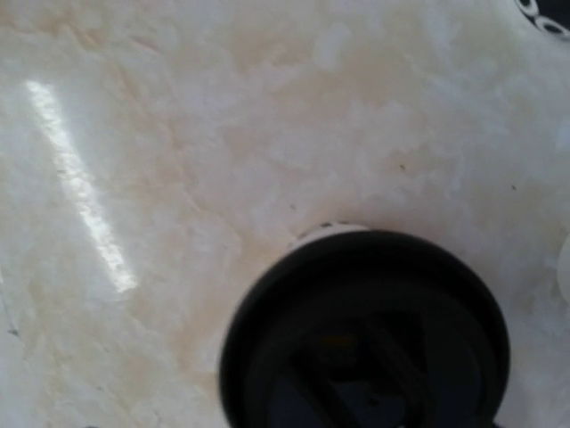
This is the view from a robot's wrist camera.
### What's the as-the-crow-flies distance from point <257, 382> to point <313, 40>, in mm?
168

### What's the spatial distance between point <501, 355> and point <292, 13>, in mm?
181

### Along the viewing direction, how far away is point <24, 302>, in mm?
246

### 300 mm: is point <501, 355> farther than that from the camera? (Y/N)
N

